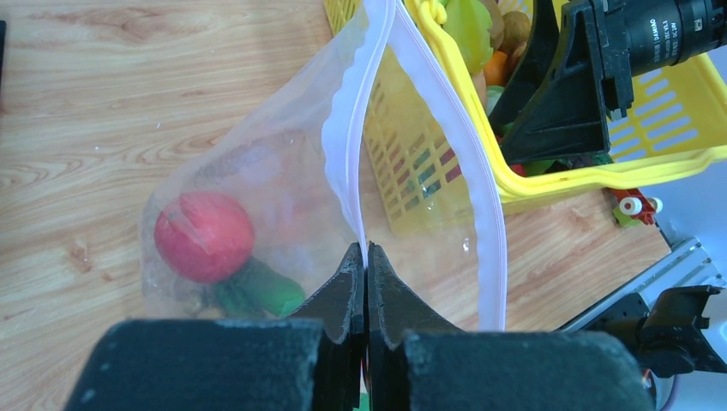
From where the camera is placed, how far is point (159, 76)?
43.4 cm

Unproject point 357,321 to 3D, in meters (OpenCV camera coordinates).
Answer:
(-0.003, 0.023, 0.077)

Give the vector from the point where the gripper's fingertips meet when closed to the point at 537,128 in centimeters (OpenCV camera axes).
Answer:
(12.2, -7.6, 11.8)

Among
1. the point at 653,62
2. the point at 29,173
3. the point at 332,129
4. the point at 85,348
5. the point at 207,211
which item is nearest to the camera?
the point at 332,129

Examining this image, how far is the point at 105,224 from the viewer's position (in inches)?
14.34

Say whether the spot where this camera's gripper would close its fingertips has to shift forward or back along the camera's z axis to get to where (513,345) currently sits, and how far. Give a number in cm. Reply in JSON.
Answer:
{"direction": "back", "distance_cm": 11.6}

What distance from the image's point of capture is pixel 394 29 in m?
0.159

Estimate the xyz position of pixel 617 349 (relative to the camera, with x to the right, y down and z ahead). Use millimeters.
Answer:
(23, 13, 34)

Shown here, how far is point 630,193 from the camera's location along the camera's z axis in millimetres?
579

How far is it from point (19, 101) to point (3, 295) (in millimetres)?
199

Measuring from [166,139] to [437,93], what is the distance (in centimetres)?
35.6

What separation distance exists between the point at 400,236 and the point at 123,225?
299mm

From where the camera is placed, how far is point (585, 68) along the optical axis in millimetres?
236

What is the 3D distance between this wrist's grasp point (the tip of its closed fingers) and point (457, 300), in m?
0.341

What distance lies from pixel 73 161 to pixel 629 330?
0.661 meters

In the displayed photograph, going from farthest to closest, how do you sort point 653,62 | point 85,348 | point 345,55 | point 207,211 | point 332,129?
1. point 85,348
2. point 207,211
3. point 653,62
4. point 345,55
5. point 332,129

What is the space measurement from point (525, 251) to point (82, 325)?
1.695 ft

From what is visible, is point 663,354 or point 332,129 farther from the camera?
point 663,354

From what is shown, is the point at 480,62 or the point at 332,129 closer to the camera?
the point at 332,129

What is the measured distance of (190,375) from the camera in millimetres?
31

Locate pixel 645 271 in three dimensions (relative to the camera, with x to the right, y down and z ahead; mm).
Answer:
(438, 100, 583)

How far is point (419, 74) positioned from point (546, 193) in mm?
136

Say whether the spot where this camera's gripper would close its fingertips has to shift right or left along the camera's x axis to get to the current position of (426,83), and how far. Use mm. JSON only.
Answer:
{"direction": "right", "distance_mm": 27}

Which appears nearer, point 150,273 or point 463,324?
point 150,273

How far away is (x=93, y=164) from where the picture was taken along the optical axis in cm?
37.9

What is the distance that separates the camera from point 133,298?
0.351m

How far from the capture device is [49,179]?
1.187ft
